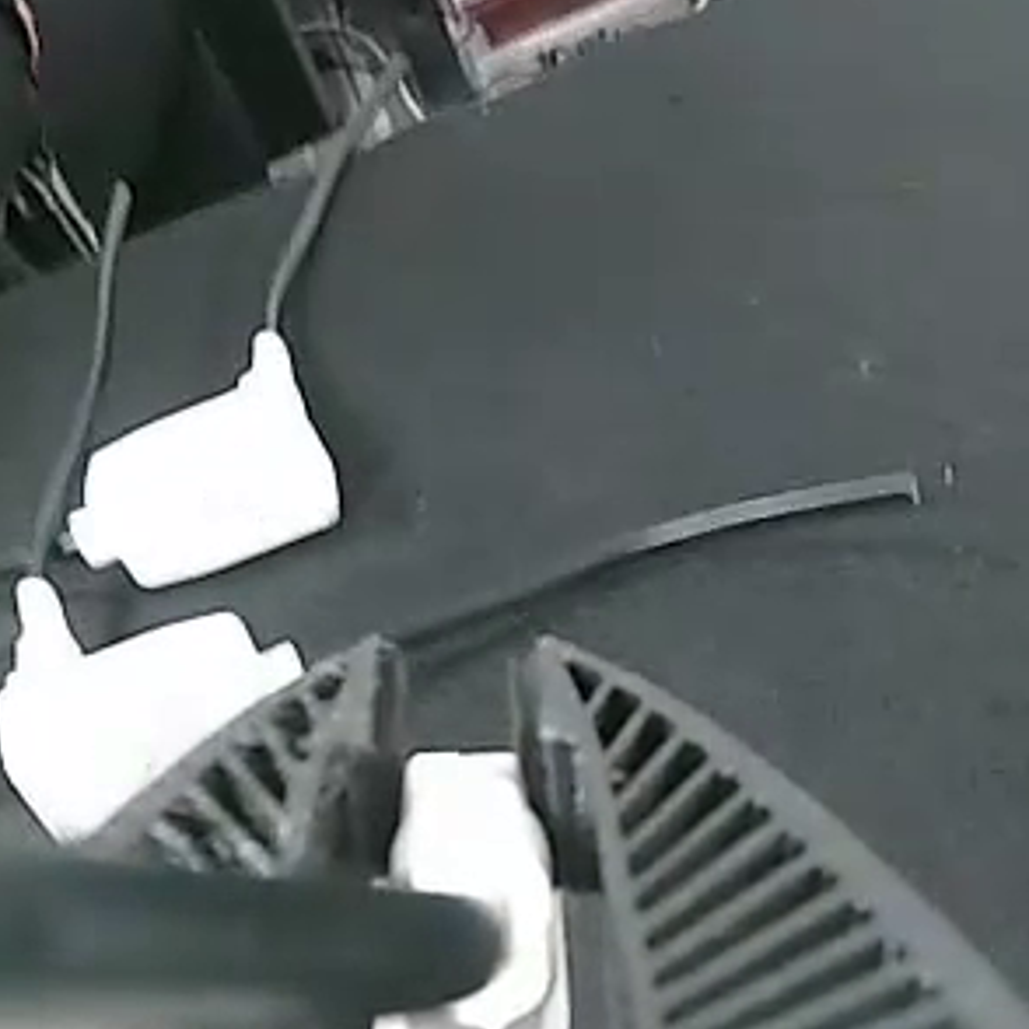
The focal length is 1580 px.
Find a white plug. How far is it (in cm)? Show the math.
Location: (229, 477)
Edges: (68, 521), (312, 423)
Size in pixels = sqrt((312 - 68)**2 + (521 - 423)**2) = 263 px
Real size ~ 5.6 cm
Depth = focal length * real size / size in pixels = 1580 * 5.6 / 263 = 33.6 cm
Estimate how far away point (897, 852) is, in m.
0.261
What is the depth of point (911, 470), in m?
0.313
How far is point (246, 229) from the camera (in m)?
0.438
